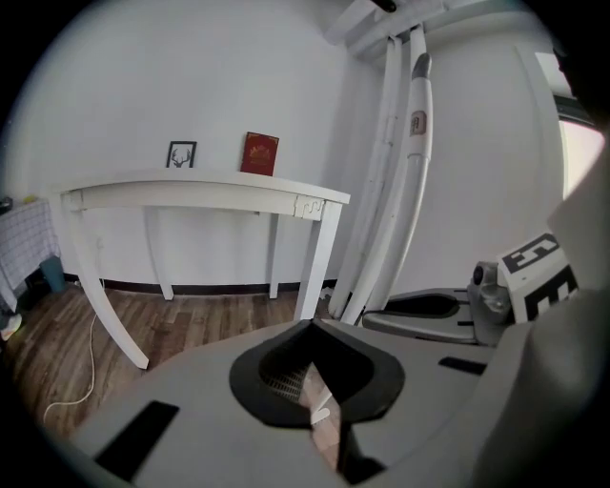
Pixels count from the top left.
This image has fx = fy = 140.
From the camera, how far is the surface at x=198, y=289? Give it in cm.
Looks like 80.6 cm.
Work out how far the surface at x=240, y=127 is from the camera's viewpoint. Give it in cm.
About 58.3 cm from the camera.
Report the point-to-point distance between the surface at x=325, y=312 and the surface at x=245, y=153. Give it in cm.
~109.6 cm
